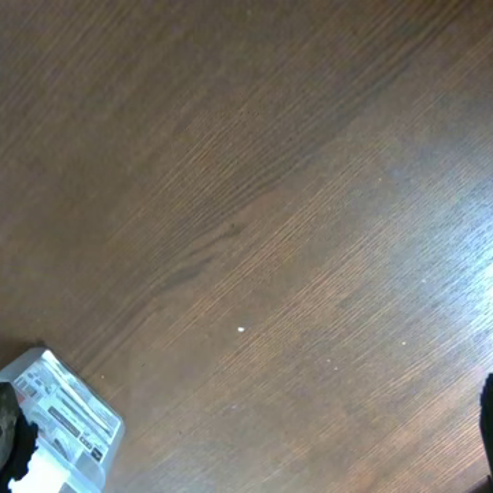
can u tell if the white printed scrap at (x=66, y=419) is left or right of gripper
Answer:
left
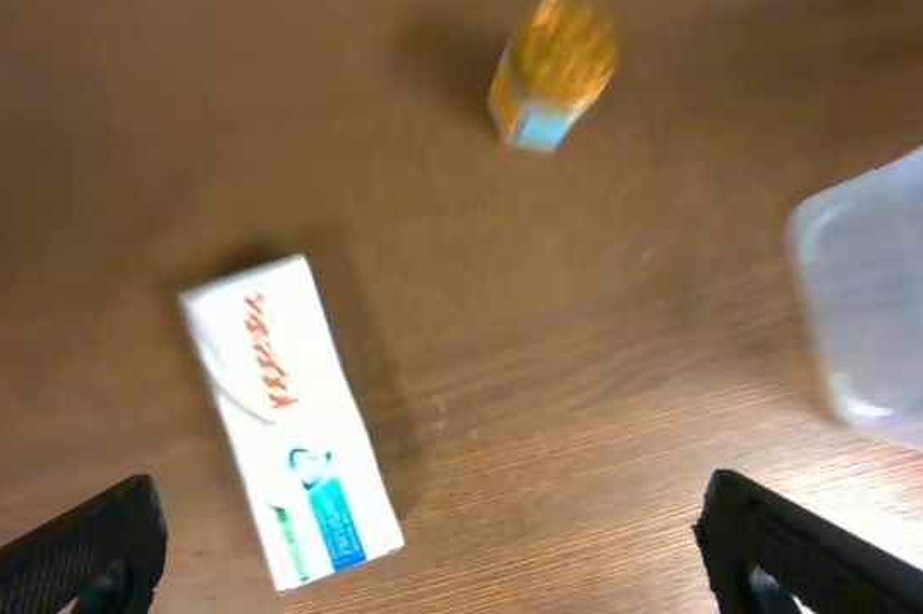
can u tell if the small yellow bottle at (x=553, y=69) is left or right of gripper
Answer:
right
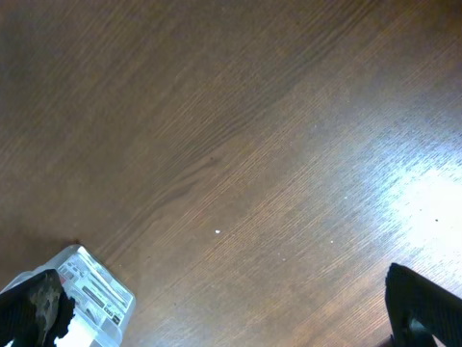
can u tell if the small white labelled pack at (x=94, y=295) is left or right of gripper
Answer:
left
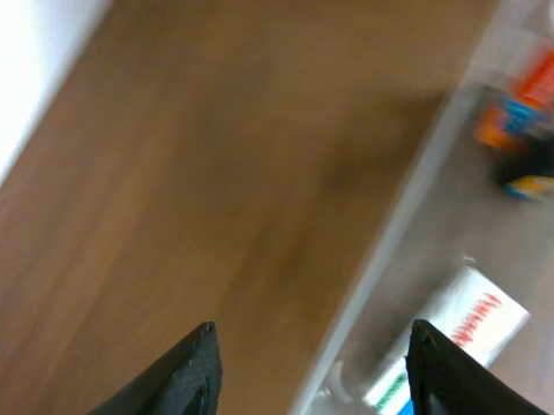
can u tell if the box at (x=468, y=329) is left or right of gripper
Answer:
right
